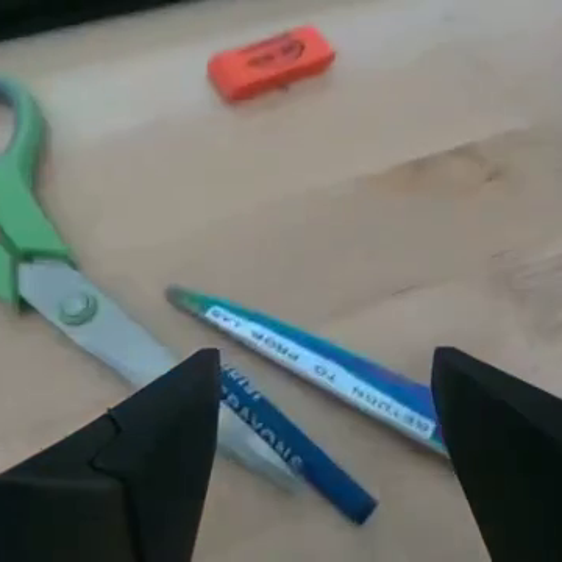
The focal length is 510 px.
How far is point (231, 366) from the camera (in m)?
0.147
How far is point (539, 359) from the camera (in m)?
0.151
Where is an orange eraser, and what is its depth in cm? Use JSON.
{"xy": [270, 58], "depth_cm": 19.6}
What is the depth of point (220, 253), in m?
0.163
